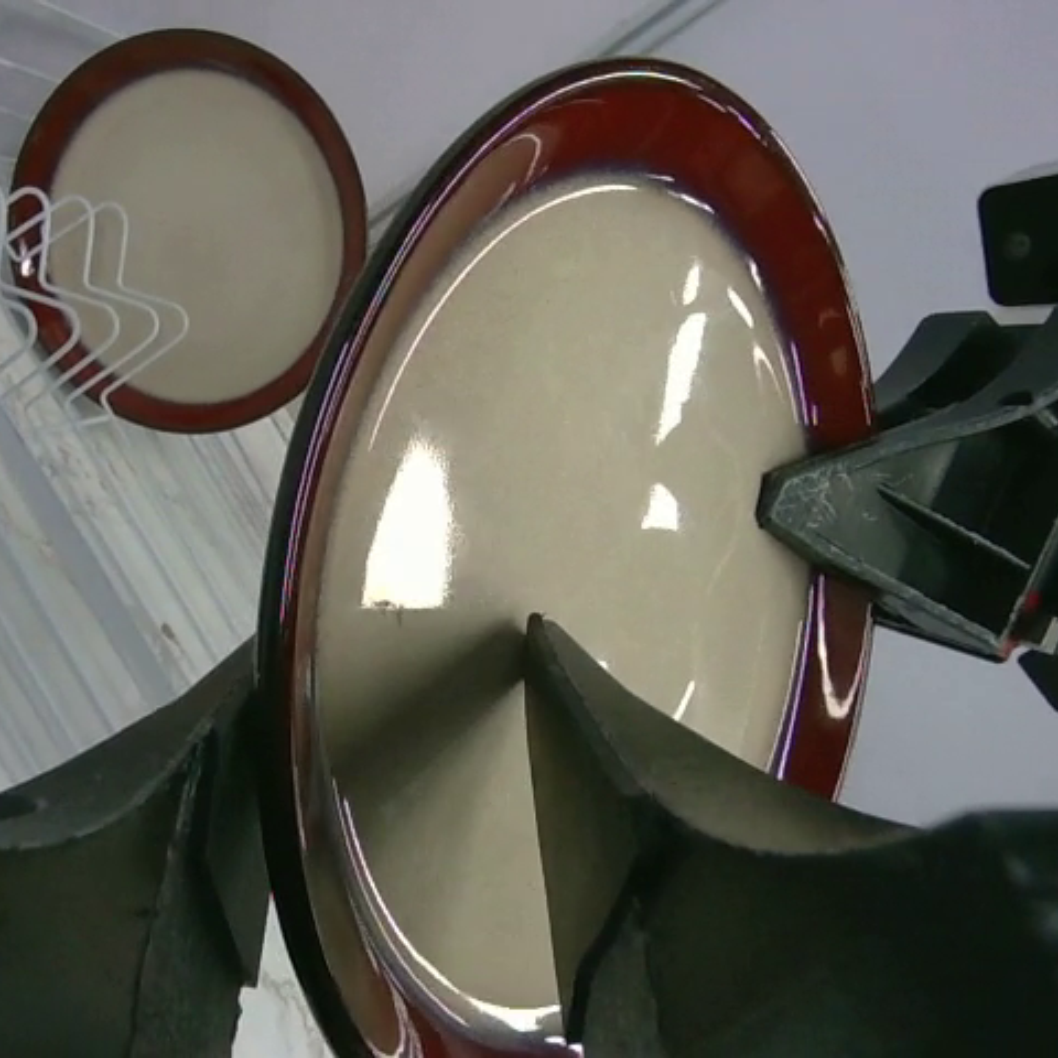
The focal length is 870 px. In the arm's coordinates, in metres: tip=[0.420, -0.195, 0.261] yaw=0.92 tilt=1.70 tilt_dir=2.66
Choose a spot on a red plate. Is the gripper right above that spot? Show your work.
Red plate: at (646, 120)
Where the gripper would land: (406, 640)
Gap right in the picture ≈ -0.025 m (measured in the arm's xy plane; from this camera angle, the point appears right of the landing spot)
Gap up in the picture ≈ 0.068 m
Picture right, in the arm's axes = (cos(yaw), sin(yaw)) = (cos(0.92), sin(0.92)) = (0.606, 0.796)
Picture up, in the arm's axes = (-sin(yaw), cos(yaw)) = (-0.796, 0.606)
Move = gap right · picture right + gap up · picture up = -0.025 · (0.606, 0.796) + 0.068 · (-0.796, 0.606) = (-0.069, 0.021) m
Goal = tip + move = (0.420, -0.195) + (-0.069, 0.021) = (0.351, -0.174) m
Length of the move = √((-0.069)² + 0.021²) = 0.072 m
Lined up (within 0.02 m)? 0.072 ≥ 0.02, so no
